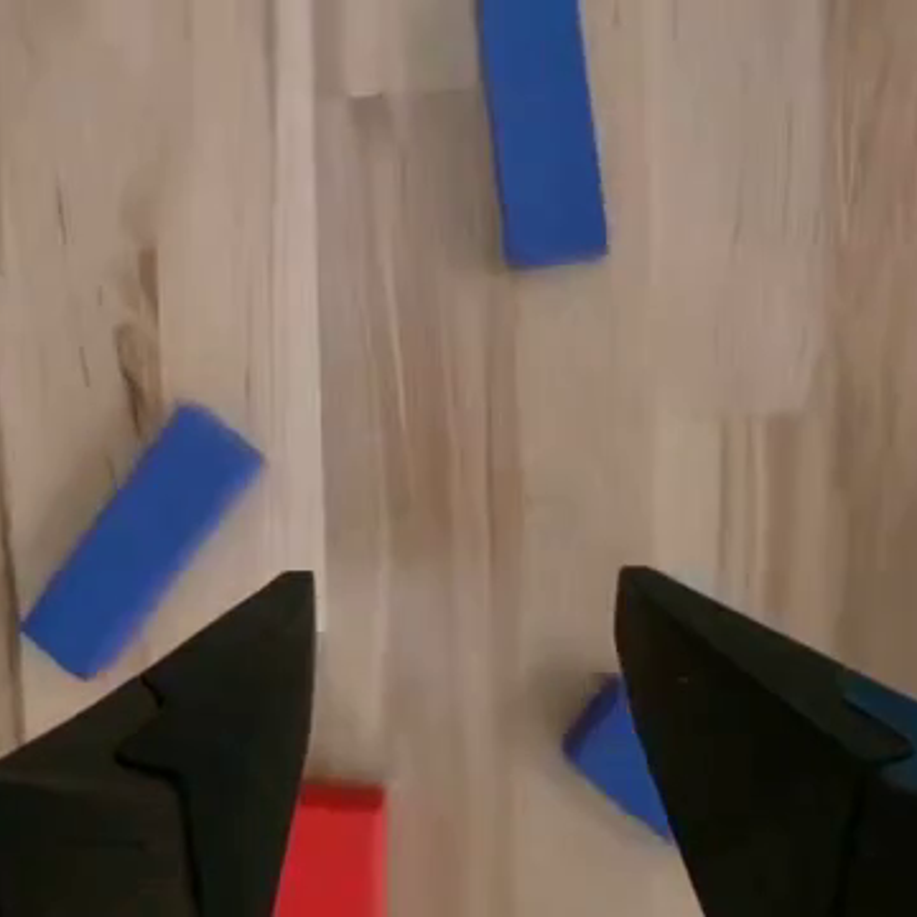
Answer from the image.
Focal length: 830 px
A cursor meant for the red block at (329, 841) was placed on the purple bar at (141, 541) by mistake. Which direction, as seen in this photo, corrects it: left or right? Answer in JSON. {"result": "right"}
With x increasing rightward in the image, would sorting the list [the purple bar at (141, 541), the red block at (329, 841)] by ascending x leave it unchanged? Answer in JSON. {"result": "yes"}
